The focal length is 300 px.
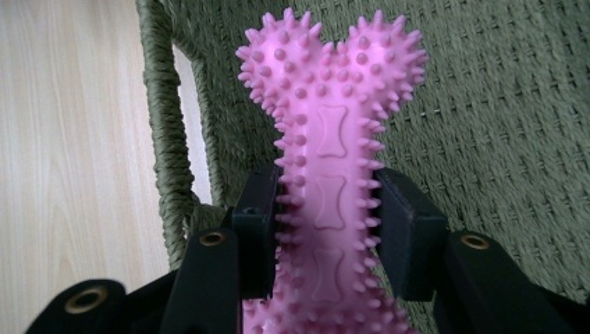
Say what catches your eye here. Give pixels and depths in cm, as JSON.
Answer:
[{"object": "pink spiky bone toy", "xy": [333, 131], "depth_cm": 7.6}]

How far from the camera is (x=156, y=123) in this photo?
11.0 centimetres

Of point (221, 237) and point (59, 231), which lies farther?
point (59, 231)

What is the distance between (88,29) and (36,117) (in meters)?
0.092

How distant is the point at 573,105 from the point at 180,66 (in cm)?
28.5

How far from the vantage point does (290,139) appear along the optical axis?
3.13 inches

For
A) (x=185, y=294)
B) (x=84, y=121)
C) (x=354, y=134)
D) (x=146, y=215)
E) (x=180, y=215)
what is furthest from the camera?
(x=84, y=121)

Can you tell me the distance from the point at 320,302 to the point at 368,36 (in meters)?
0.068

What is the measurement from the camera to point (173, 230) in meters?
0.102

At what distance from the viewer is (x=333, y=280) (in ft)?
0.236

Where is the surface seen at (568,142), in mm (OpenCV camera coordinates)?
(175, -15, 191)

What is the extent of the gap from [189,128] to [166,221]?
0.504 ft

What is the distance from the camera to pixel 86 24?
0.274m

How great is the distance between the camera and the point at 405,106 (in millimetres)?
212

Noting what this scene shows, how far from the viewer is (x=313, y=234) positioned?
0.074m

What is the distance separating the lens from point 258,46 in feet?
0.268

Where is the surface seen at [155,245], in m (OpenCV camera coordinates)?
(-0.108, 0.061, 0.234)

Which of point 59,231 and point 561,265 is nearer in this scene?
point 561,265
